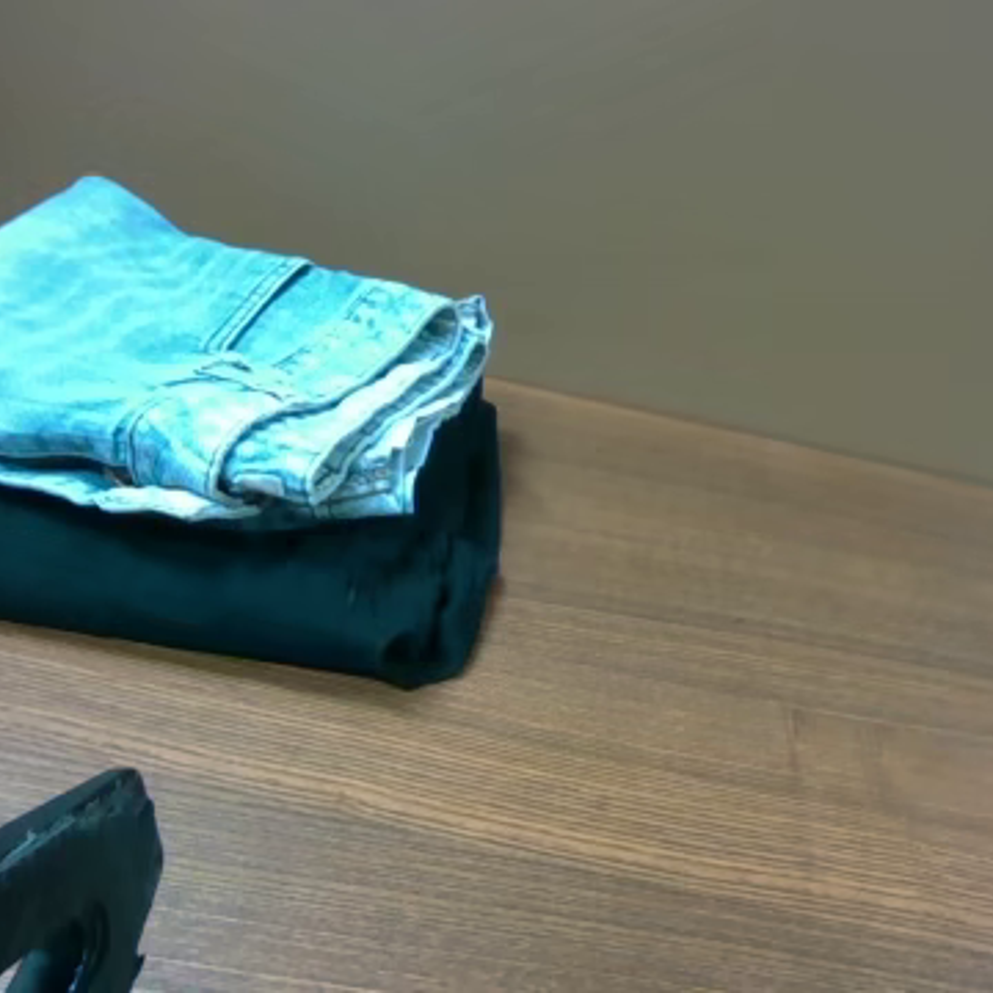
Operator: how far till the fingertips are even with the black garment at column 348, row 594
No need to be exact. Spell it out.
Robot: Twenty-two centimetres
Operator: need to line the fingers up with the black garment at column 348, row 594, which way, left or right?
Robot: Left
